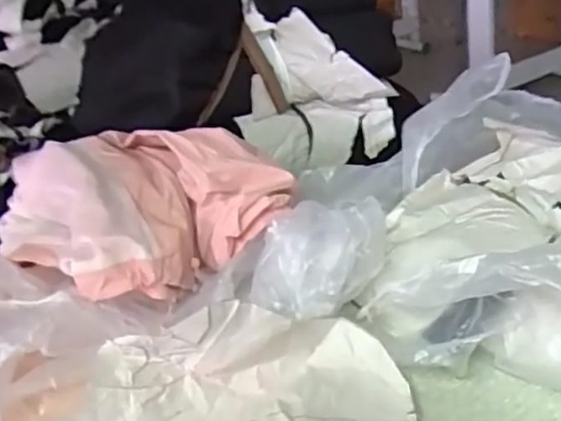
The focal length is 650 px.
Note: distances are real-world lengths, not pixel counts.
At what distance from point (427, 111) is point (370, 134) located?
0.216m

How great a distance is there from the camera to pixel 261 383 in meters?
0.598

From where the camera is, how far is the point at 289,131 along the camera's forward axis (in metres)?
0.945

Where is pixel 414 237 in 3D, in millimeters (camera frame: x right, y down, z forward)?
(145, 29, 696)

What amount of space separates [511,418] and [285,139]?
0.508 meters

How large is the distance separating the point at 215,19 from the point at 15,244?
0.411m

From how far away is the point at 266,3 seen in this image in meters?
0.957

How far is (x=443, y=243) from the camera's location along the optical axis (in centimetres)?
67.8

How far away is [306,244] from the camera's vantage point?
61.4 centimetres

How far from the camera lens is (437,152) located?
2.712 ft

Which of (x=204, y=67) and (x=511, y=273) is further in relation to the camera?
(x=204, y=67)

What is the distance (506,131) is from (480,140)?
77mm

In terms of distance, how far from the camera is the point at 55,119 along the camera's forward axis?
4.353 ft

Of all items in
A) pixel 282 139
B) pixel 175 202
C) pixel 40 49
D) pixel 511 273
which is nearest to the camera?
pixel 511 273

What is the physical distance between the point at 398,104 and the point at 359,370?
0.518 m

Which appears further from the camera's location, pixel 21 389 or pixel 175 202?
pixel 175 202

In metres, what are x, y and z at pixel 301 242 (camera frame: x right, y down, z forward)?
(0.020, 0.030, 0.613)

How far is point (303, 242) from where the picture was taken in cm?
61.4

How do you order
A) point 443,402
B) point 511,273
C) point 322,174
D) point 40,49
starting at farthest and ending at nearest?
1. point 40,49
2. point 322,174
3. point 443,402
4. point 511,273

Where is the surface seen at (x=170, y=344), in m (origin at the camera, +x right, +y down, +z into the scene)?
(-0.093, 0.115, 0.580)

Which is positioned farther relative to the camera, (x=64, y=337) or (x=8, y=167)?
(x=8, y=167)

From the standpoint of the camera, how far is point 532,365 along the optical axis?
1.901 feet

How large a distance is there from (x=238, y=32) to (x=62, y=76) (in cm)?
64.4
